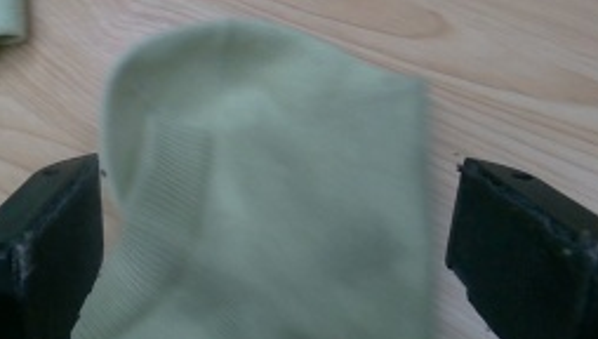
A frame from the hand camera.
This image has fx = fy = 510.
The distance from the camera to the point at (293, 260) is 0.13 m.
Of the point at (189, 318) and the point at (236, 130), the camera is farther from the point at (236, 130).
The distance between the lens and the point at (283, 229) is 0.13 m.
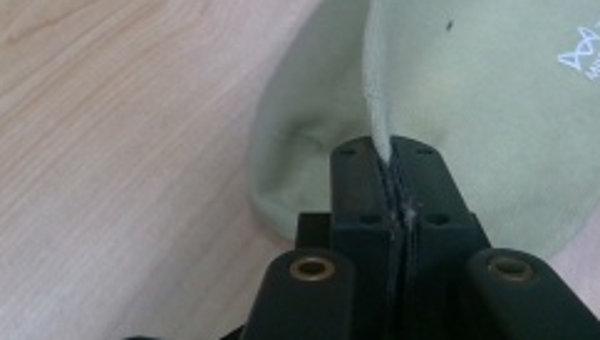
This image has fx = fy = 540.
The distance from the camera to the point at (127, 35) is 0.21 m.
Of the point at (33, 68) and the point at (509, 192), the camera is farther from the point at (33, 68).
The distance between the lens and the point at (211, 187) is 0.19 m.
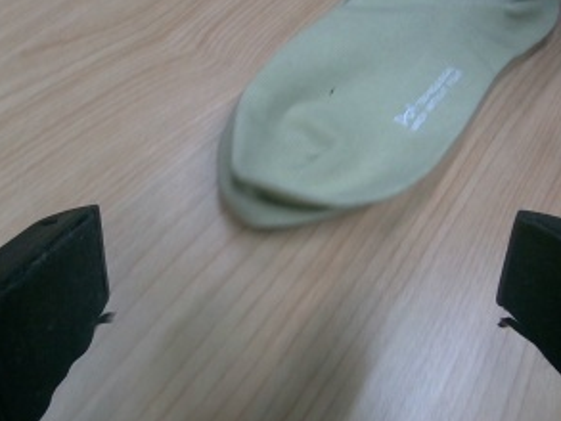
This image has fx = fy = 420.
The distance from the camera to the point at (157, 272) is 0.13 m.
Of the point at (525, 354) and the point at (83, 282), the camera is farther from the point at (525, 354).
The distance between the lens and the point at (546, 247) is 0.08 m.
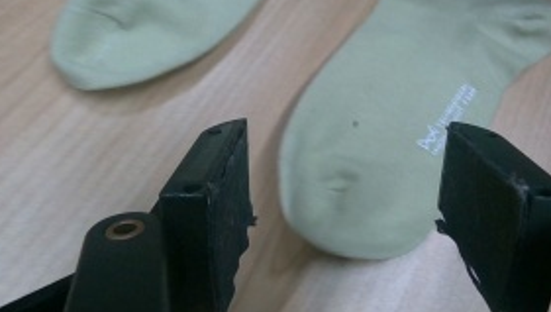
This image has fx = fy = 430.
The distance from the camera to the point at (134, 242) is 0.07 m.
Of the point at (400, 307) and the point at (475, 97), the camera is farther from the point at (475, 97).
The distance between the lens and the point at (102, 118) is 0.17 m.
